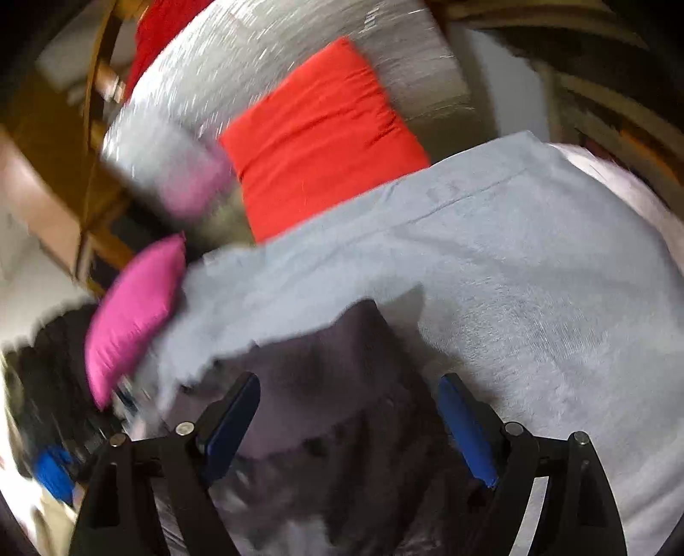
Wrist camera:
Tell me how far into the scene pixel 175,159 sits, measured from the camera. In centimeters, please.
54.6
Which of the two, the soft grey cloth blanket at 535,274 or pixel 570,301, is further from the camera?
soft grey cloth blanket at 535,274
